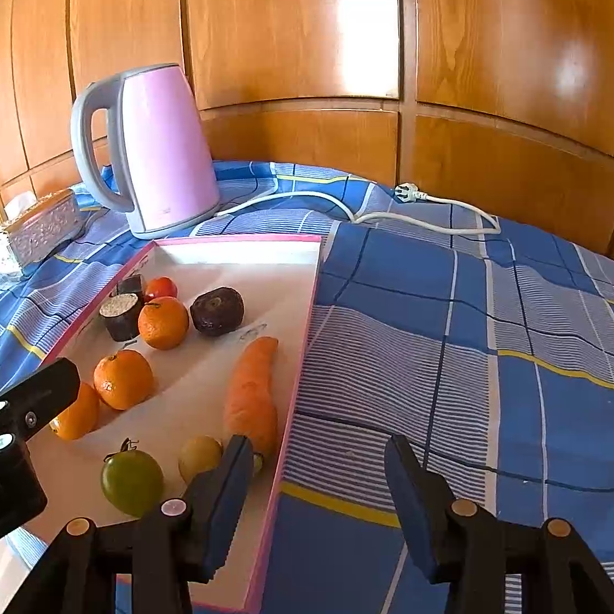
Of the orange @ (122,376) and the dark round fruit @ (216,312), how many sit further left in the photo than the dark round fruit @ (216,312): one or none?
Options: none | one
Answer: one
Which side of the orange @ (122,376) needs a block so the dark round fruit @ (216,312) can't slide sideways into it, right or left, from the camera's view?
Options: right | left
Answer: right
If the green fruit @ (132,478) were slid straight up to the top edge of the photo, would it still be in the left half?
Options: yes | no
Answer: yes
